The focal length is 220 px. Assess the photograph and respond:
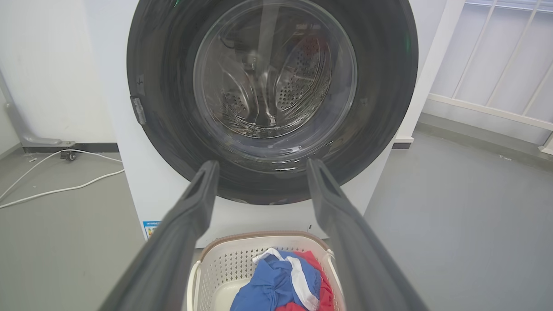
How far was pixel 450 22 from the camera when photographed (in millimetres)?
1010

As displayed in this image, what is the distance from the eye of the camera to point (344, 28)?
1.189 feet

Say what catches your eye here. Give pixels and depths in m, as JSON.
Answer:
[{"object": "white washing machine", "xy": [156, 185], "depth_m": 0.491}, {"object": "white laundry basket", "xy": [219, 257], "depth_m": 0.528}]

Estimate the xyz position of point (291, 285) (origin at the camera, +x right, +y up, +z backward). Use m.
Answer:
(0.029, -0.267, -0.461)

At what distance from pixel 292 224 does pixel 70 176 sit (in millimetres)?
934

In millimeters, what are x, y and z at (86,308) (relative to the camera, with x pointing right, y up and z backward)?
(-444, -358, -492)

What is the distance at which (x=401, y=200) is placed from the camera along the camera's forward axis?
941 millimetres

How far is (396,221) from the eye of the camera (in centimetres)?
83.2

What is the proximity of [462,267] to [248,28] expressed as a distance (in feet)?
2.953

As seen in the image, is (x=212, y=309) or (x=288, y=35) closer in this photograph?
(x=288, y=35)

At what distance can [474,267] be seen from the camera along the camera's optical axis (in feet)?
2.244

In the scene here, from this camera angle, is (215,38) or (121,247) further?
(121,247)

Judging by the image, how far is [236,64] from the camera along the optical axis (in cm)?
42.2

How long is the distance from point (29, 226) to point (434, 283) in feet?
4.078

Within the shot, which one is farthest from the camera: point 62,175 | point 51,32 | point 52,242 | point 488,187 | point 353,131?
point 488,187

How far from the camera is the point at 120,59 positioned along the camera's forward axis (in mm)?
353

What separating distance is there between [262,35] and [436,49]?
1.074 m

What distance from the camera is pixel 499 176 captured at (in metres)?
1.166
